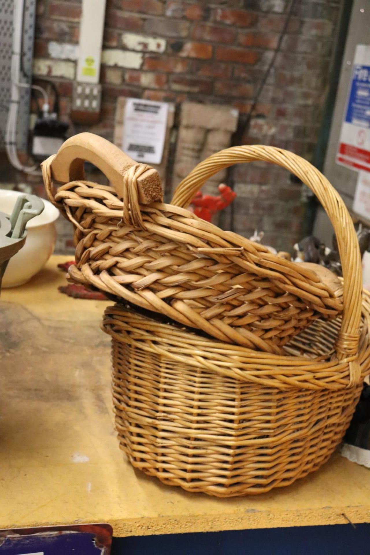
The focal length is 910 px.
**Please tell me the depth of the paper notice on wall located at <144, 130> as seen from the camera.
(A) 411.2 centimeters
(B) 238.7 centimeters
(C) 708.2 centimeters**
A

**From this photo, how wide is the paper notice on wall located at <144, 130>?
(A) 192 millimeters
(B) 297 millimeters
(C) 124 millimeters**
A

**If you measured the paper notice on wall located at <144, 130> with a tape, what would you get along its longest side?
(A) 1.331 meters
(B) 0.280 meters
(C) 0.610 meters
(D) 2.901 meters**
B

